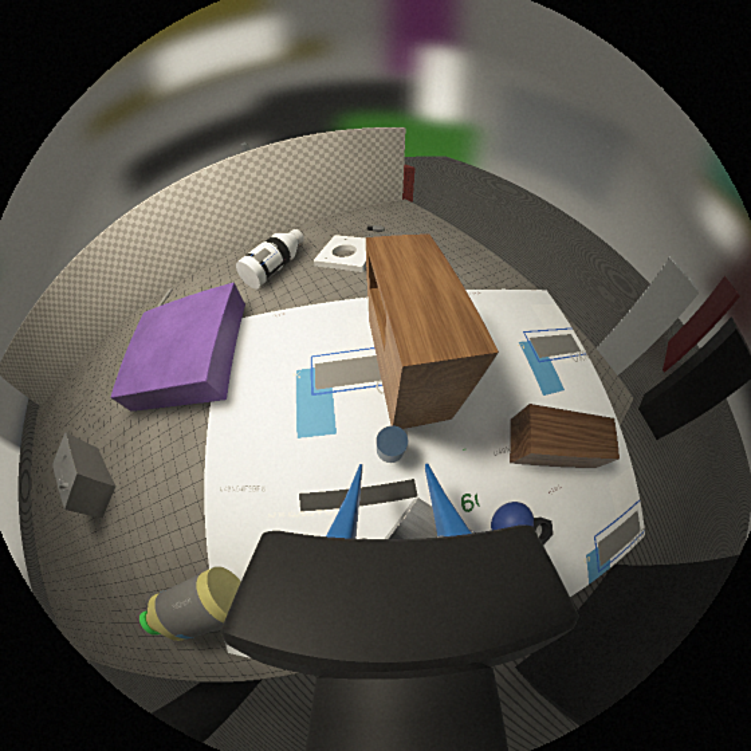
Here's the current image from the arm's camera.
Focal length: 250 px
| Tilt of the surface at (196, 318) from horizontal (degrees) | 0° |
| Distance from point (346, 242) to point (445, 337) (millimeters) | 334mm |
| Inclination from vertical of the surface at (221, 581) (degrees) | 0° |
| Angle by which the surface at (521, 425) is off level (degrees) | 90° |
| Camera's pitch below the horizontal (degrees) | 60° |
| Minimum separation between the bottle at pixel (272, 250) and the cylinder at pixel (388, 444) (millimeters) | 283mm |
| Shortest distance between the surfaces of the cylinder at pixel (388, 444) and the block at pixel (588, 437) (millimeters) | 110mm |
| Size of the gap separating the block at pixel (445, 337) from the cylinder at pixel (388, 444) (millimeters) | 5mm |
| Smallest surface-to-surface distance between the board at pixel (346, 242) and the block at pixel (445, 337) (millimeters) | 105mm |
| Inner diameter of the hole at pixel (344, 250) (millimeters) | 42mm |
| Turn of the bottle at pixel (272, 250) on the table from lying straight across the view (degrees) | 61° |
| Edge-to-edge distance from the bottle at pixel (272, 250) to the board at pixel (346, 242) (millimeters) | 37mm |
